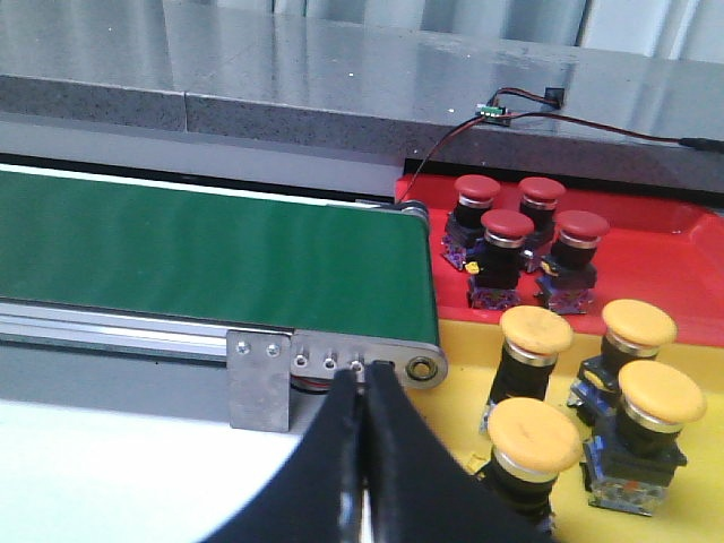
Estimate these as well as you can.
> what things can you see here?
there's a green conveyor belt, black parts with red tops on a red surface, black parts with yellow tops on a yellow surface, and a wire on a grey stone-like ledge.
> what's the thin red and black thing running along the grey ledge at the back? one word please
wire
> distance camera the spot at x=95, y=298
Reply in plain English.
It's about 294 mm away.
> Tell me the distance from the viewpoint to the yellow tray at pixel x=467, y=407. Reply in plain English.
Close to 348 mm.
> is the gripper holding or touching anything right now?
no, the dark gripper at the bottom doesn't seem to be holding anything.
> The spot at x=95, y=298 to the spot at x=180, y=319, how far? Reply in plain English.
My estimate is 47 mm.
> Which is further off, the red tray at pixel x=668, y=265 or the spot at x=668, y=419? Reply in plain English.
the red tray at pixel x=668, y=265
